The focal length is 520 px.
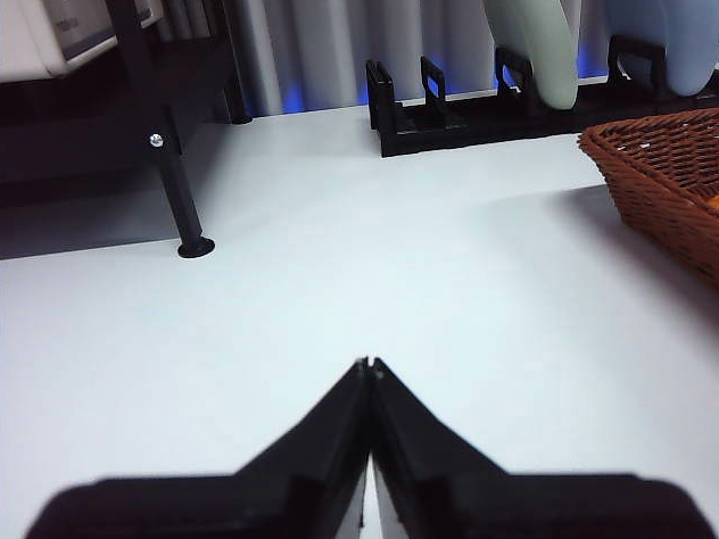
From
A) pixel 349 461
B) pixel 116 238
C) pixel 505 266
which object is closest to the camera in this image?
pixel 349 461

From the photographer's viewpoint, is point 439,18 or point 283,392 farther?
point 439,18

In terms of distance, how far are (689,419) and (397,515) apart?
212 millimetres

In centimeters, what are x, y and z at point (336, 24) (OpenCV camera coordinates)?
(-3.1, -32.9, 69.8)

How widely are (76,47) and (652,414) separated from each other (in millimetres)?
433

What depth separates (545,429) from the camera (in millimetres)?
241

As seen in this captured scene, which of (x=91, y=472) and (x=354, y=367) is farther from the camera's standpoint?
(x=91, y=472)

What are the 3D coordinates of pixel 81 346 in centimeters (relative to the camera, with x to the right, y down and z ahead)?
(-17.2, 4.8, 32.4)

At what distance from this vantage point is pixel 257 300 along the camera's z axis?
0.35 m

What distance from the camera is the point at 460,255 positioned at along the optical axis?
0.38m

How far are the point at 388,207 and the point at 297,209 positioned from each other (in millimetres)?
82

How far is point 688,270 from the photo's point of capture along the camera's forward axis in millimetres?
334

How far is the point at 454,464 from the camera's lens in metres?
0.08

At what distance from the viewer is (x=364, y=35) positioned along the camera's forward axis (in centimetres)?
73.5

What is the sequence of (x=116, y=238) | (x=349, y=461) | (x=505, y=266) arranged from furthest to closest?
(x=116, y=238) → (x=505, y=266) → (x=349, y=461)

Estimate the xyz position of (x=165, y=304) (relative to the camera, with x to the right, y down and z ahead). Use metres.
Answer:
(-0.132, 0.024, 0.356)

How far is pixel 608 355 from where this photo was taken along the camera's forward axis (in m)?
0.28

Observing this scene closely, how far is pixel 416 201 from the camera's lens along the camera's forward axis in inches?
18.09

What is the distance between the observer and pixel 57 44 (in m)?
0.35

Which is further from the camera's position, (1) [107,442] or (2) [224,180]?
(2) [224,180]

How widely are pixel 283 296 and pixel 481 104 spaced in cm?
40.6

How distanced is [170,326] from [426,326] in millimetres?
163

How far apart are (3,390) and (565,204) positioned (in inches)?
16.34
